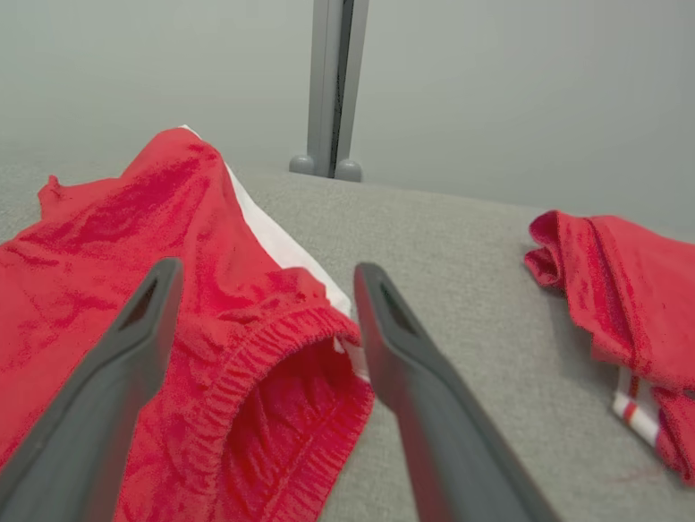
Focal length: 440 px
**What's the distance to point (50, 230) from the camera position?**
roughly 223 mm

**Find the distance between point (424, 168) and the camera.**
roughly 638 mm

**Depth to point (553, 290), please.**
roughly 264 mm

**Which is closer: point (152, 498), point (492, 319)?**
point (152, 498)

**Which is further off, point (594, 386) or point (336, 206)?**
point (336, 206)

